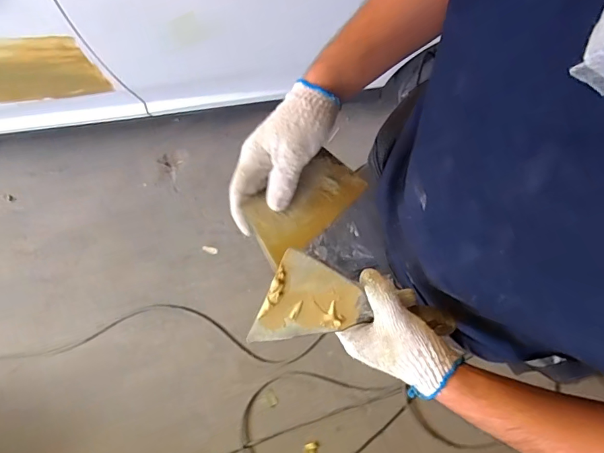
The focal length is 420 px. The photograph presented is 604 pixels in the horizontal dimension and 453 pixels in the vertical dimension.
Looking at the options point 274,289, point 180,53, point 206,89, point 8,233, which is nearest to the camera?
point 274,289

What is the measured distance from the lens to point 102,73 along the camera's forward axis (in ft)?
3.455

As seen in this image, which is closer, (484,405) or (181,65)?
(484,405)

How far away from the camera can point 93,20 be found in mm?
871

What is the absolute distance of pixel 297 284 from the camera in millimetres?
366

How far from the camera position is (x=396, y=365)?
0.390 meters

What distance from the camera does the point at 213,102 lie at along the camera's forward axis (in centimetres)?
129.1

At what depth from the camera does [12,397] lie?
1.401 meters

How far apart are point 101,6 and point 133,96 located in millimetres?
364

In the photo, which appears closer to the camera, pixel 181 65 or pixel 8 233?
pixel 181 65

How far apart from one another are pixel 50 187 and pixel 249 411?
1107mm

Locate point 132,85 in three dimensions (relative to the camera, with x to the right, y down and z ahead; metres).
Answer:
(-0.462, -0.383, 1.123)

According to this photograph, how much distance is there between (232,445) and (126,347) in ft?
1.570

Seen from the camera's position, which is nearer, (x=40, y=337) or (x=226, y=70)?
(x=226, y=70)

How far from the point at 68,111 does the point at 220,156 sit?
501mm

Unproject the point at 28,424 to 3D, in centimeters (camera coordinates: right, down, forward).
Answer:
(-92.5, 66.7, 138.8)

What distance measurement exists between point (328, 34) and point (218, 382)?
1127mm

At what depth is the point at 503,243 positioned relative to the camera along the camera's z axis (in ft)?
0.893

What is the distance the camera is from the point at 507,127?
244 mm

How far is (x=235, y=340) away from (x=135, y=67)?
89.6 cm

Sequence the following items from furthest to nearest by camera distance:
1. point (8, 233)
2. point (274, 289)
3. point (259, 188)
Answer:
point (8, 233), point (259, 188), point (274, 289)

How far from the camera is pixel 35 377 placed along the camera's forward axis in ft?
4.599

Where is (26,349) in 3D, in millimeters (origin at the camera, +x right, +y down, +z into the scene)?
(-955, 426, 1422)
